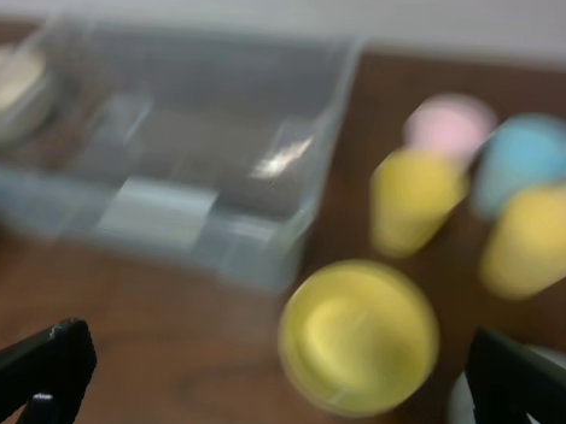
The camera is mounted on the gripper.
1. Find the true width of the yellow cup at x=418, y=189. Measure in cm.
That'd be about 7.5 centimeters.
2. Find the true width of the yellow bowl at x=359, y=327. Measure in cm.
That'd be about 14.7 centimeters.
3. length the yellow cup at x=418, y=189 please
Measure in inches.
Roughly 4.3 inches at its longest.
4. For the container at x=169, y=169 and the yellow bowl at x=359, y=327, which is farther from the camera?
Looks like the container.
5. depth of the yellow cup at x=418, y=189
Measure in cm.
Maybe 38.6 centimeters.
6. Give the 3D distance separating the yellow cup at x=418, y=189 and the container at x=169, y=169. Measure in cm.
Estimated: 29.3 centimeters.
